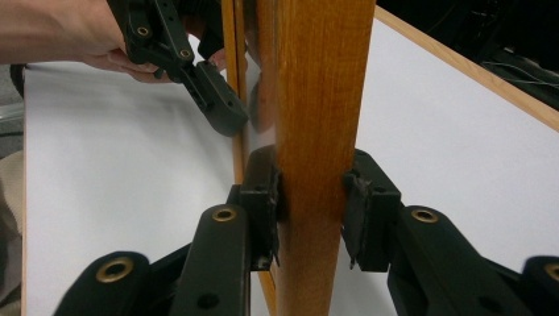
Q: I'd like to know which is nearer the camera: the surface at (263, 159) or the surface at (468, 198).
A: the surface at (263, 159)
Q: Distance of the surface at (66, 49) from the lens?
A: approx. 24.0 centimetres
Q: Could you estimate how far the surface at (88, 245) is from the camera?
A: approx. 19.4 centimetres
